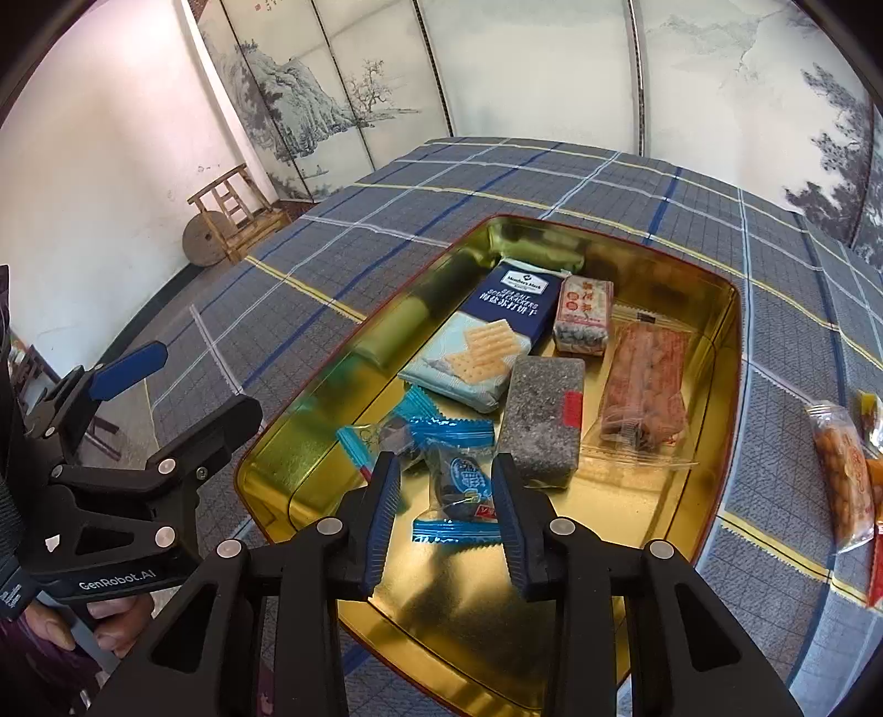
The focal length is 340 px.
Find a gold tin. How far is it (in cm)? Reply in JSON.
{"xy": [732, 353], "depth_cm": 12.3}
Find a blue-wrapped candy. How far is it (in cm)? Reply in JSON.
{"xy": [461, 488], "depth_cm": 13.4}
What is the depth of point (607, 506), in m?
0.137
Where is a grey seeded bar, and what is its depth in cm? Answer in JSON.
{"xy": [544, 419], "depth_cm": 14.4}
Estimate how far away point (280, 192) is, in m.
1.647
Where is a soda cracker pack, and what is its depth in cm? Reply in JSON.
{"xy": [486, 342], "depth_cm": 19.2}
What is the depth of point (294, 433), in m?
0.159
